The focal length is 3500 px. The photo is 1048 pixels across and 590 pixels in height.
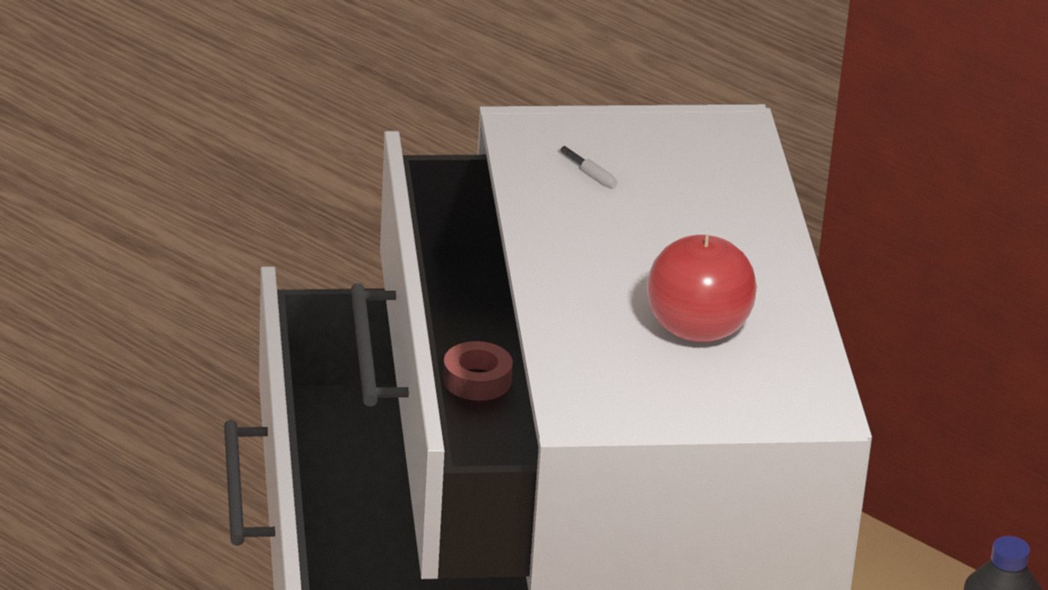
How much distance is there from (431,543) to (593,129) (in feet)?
1.512

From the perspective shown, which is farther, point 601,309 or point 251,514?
point 251,514

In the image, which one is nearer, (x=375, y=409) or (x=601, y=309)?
(x=601, y=309)

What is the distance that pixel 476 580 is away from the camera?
2.819 meters

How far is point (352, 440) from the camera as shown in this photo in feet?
9.727

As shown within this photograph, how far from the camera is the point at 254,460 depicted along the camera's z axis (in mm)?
4437

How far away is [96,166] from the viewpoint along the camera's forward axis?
4989 millimetres

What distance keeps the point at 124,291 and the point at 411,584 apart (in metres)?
1.989

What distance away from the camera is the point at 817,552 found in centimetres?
261.1

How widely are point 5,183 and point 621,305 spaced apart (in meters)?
2.399

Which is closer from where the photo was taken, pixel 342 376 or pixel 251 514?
pixel 342 376

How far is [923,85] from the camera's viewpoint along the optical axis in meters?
3.382

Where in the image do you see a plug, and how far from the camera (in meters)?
(591, 168), 2.829 meters

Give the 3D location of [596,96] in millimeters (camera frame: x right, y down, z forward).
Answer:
(108, -297, 5225)

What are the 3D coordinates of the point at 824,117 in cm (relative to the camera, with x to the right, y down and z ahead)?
(44.7, -26.3, 520.9)

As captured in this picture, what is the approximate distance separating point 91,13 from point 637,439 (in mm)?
2948

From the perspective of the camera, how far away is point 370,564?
9.280ft

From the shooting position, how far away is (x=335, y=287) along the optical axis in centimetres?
476.8
